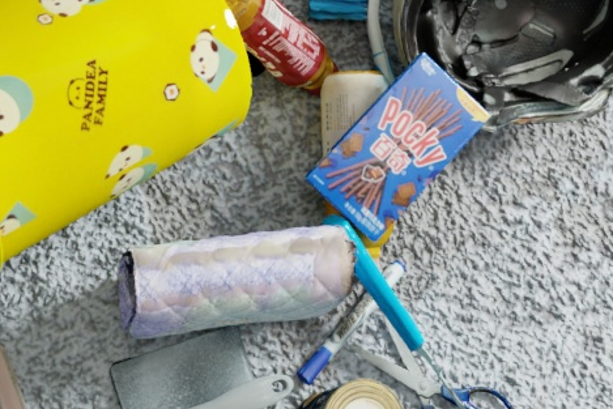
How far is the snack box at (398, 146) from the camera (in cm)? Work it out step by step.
Opposite edges: (455, 82), (337, 210)
True size across the line of sight ≈ 15.6 cm
Apparent size = √((455 − 337)² + (210 − 82)²) = 174 px
Focal length ≈ 1200 px
Depth = focal length × true size ÷ apparent size = 1200 × 15.6 ÷ 174 = 107.6 cm
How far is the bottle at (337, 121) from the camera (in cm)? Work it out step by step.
Opposite edges: (361, 70), (371, 257)
True size across the line of sight ≈ 17.6 cm
Apparent size = √((371 − 361)² + (257 − 70)²) = 187 px
Depth = focal length × true size ÷ apparent size = 1200 × 17.6 ÷ 187 = 112.9 cm
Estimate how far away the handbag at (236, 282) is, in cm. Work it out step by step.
Opposite edges: (119, 296), (354, 266)
True size across the line of sight ≈ 20.5 cm
Apparent size = √((354 − 119)² + (296 − 266)²) = 237 px
Depth = focal length × true size ÷ apparent size = 1200 × 20.5 ÷ 237 = 103.8 cm
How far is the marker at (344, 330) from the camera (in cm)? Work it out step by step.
Opposite edges: (402, 262), (300, 382)
True size across the line of sight ≈ 14.6 cm
Apparent size = √((402 − 300)² + (382 − 262)²) = 157 px
Depth = focal length × true size ÷ apparent size = 1200 × 14.6 ÷ 157 = 111.6 cm
